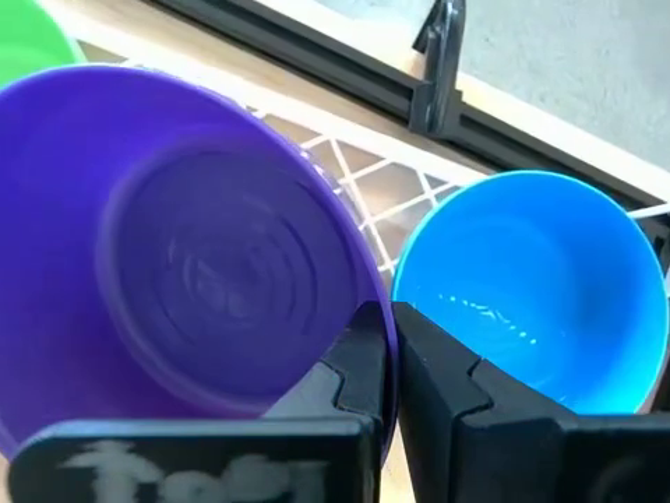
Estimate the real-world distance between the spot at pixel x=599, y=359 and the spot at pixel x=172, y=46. Approximately 266 millimetres
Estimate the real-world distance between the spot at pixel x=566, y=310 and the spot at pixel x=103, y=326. Approximately 207 millimetres
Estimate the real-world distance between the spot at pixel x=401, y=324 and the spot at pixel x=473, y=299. Approximately 153 millimetres
